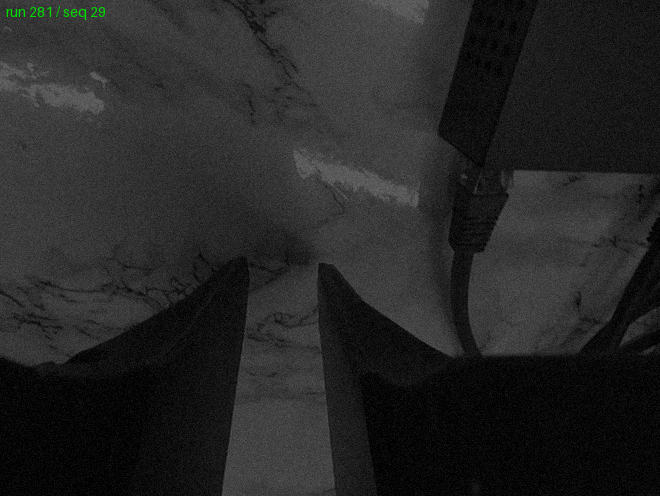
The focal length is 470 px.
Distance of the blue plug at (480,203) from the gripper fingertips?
6.7 centimeters

